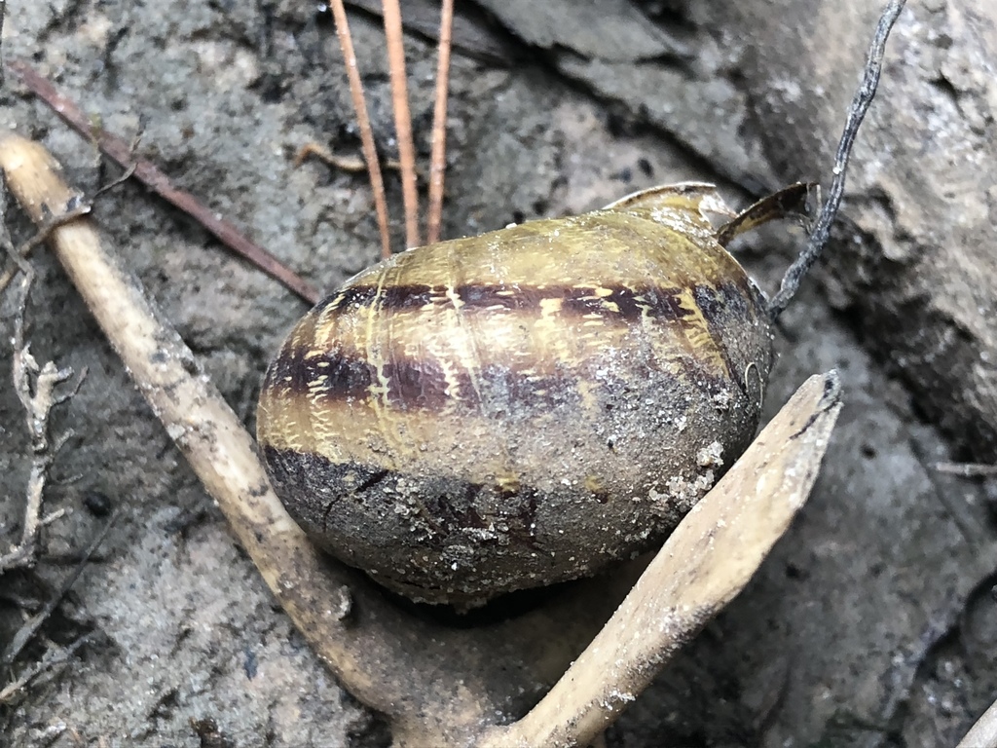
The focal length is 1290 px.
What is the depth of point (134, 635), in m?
0.091
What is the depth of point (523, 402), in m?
0.073
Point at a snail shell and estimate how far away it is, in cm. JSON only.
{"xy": [522, 399], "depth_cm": 7.3}
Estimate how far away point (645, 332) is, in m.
0.074
